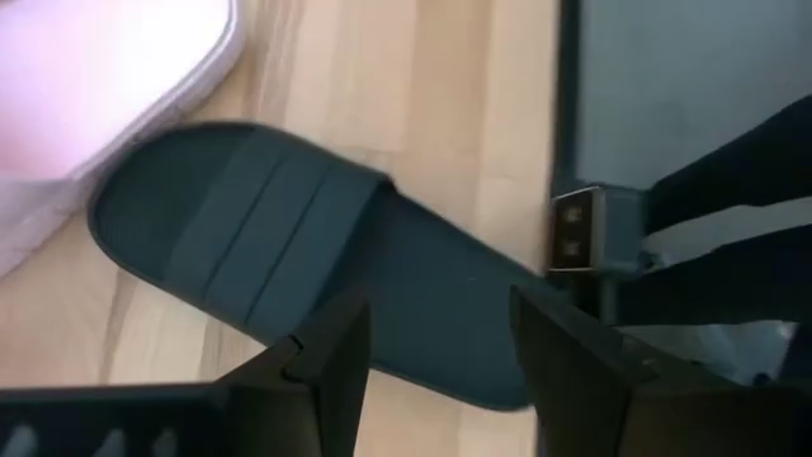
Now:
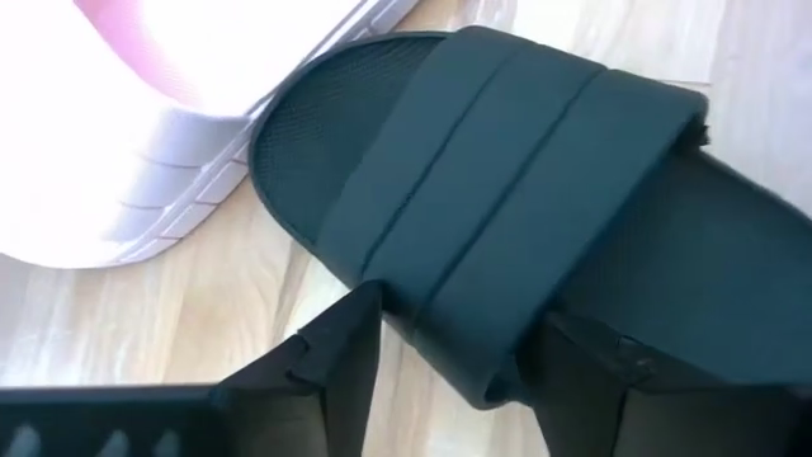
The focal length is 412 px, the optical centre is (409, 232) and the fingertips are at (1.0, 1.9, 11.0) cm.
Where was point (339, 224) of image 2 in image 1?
[181, 263]
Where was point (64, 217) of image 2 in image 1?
out of view
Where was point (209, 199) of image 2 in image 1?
[27, 247]
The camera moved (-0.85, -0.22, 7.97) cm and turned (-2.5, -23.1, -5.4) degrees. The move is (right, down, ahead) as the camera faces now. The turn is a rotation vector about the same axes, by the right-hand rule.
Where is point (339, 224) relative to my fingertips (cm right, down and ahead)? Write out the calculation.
Match in image 1: (181, 263)
Lens distortion: too large to triangulate
Depth ≈ 11.5 cm
Right of the camera = (x - centre x) * depth / focal length = (339 - 409) * 11.5 / 412 = -2.0 cm
Down from the camera = (y - centre y) * depth / focal length = (224 - 232) * 11.5 / 412 = -0.2 cm
From the fingertips = (right, down, depth) - fingertips = (-2.0, -0.2, 11.5) - (1.0, 1.9, 11.0) = (-3.0, -2.1, 0.5) cm
Between the fingers? no
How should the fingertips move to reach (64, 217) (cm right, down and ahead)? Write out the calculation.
Match in image 1: out of view, so can't triangulate
Depth ≈ 15.5 cm
Right of the camera ≈ -13.2 cm
Down from the camera ≈ -0.6 cm
From the fingertips = (right, down, depth) - fingertips = (-13.2, -0.6, 15.5) - (1.0, 1.9, 11.0) = (-14.2, -2.5, 4.5) cm
Between the fingers? no
